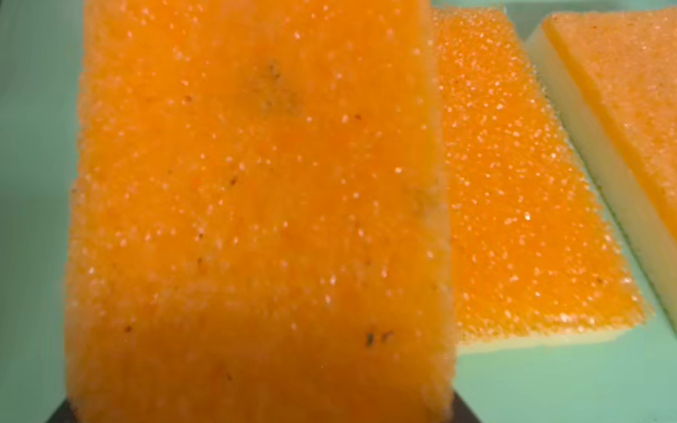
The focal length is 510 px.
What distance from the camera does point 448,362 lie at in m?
0.087

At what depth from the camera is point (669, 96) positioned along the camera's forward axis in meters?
0.203

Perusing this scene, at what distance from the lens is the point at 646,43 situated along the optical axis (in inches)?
8.44

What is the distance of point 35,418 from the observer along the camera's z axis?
0.430 ft

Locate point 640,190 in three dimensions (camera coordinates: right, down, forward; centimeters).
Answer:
(9.8, -0.9, 18.7)

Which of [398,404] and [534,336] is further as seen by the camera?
[534,336]

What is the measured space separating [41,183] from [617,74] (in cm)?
21.0

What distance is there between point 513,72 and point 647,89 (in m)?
0.051

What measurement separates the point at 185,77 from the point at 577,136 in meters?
0.170

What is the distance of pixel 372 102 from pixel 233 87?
0.076 ft

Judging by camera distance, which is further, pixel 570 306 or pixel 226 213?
pixel 570 306

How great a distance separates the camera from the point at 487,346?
160mm

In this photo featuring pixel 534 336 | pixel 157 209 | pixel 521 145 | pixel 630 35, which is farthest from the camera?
pixel 630 35

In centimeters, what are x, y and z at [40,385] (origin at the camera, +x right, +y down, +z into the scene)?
(-8.0, 4.3, 13.4)

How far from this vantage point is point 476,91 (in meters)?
0.185

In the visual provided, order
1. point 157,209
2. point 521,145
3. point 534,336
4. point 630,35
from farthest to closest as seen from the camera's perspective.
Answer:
point 630,35, point 521,145, point 534,336, point 157,209

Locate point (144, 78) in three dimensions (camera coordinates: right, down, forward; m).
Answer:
(-0.032, -0.020, 0.076)

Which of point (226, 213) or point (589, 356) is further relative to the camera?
point (589, 356)

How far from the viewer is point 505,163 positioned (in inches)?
6.85

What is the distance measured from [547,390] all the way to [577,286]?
3.0cm

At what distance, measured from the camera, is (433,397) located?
0.086 m

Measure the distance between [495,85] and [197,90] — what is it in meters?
0.136

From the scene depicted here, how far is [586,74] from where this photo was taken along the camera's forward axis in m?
0.200
